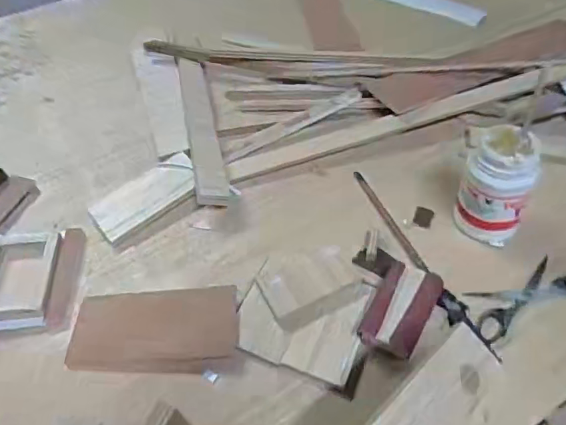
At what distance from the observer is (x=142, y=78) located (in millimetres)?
824

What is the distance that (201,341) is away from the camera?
496mm

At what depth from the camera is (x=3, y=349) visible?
0.511 m

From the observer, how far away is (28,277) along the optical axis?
1.834 feet

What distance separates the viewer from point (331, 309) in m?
0.513

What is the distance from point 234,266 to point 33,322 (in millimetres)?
239

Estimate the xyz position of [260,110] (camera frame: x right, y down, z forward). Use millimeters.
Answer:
(-36, -164, 736)

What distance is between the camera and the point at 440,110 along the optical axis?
0.693 m

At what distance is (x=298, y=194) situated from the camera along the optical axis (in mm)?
630

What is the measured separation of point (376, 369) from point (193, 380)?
0.191 m

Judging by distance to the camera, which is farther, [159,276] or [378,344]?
[159,276]

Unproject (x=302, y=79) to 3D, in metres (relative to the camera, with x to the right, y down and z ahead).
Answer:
(0.033, -0.224, 0.775)

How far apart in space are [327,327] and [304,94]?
0.404 meters

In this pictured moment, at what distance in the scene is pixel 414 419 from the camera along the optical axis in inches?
13.11

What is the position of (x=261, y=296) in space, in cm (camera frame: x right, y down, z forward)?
(-2.5, 9.7, 52.9)

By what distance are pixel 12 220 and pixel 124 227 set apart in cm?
15.9

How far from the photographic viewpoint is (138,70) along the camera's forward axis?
0.829 meters

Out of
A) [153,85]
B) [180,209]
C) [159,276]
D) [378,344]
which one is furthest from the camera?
[153,85]

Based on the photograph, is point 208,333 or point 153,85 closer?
point 208,333

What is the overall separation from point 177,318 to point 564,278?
449mm

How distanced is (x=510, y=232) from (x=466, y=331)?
256mm

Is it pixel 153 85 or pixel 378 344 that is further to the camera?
pixel 153 85

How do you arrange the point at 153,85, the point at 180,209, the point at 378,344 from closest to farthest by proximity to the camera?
the point at 378,344
the point at 180,209
the point at 153,85
